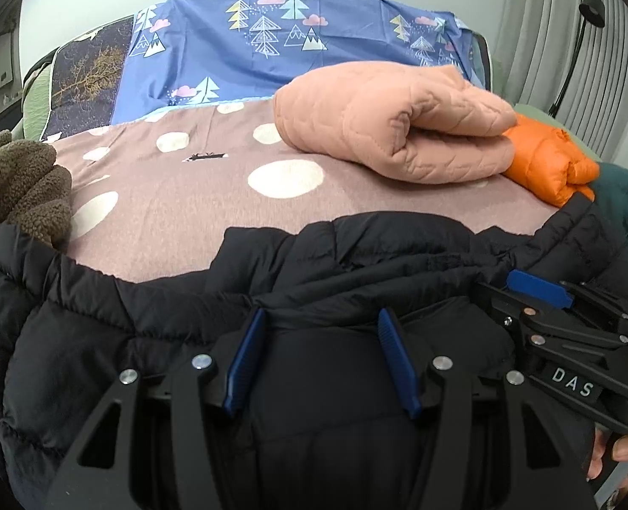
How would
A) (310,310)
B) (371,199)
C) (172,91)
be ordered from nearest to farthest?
(310,310), (371,199), (172,91)

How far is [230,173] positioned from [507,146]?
1.033 ft

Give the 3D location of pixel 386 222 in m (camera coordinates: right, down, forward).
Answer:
(0.040, -0.018, 0.140)

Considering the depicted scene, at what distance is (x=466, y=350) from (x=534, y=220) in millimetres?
226

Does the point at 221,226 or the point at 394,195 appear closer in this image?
the point at 221,226

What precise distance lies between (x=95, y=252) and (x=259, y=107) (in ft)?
1.765

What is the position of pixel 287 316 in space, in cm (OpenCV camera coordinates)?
(-1.2, 2.8, 11.7)

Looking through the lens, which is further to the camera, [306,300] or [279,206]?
[279,206]

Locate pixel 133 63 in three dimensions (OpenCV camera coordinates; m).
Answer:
(-0.650, -0.674, 0.568)

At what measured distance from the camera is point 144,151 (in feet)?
1.332

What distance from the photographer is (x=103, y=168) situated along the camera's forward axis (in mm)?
352

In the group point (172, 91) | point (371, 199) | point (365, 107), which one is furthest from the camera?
point (172, 91)

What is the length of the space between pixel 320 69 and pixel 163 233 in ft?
0.893

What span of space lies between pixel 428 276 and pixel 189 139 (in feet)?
1.679

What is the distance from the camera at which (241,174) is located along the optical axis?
22.7 centimetres

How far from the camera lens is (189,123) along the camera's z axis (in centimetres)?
49.1

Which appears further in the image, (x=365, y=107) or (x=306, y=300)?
(x=365, y=107)

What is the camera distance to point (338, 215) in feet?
0.639

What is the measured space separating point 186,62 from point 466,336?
39.95 inches

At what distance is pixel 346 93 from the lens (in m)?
0.199

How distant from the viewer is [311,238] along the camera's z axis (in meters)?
0.139

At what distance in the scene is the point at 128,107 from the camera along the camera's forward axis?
58.2 cm

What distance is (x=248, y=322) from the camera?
0.100m
